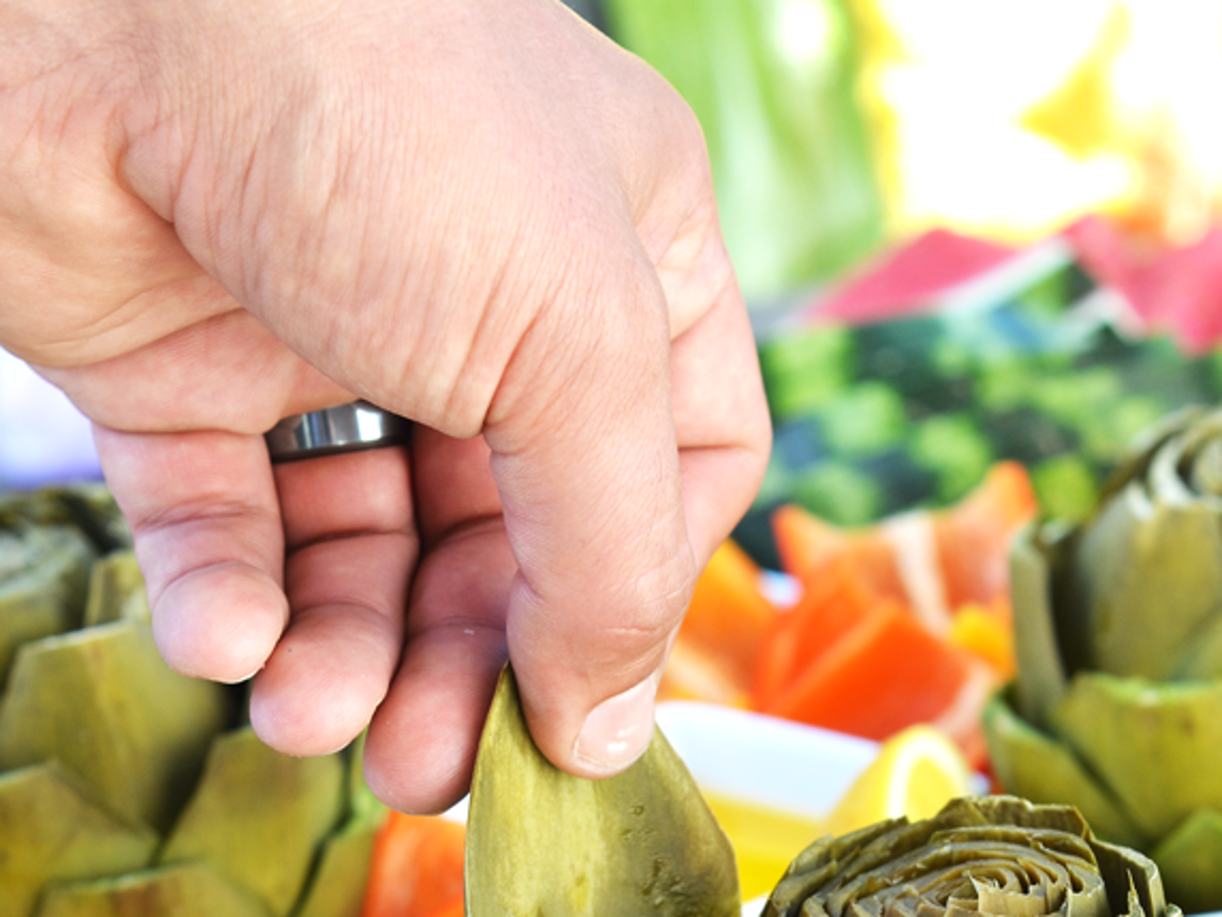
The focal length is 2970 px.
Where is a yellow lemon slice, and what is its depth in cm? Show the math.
Location: (904, 781)
Opposite edges: (827, 824), (958, 751)
Size in the image = sqrt((958 - 827)^2 + (824 - 751)^2) = 150 px
Actual size: about 2.7 cm
Depth = focal length * actual size / size in the image = 2970 * 2.7 / 150 = 53.5 cm
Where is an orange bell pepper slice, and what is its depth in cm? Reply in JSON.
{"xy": [409, 881], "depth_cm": 56.7}
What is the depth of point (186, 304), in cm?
44.4
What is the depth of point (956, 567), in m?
0.722
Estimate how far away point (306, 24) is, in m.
0.359
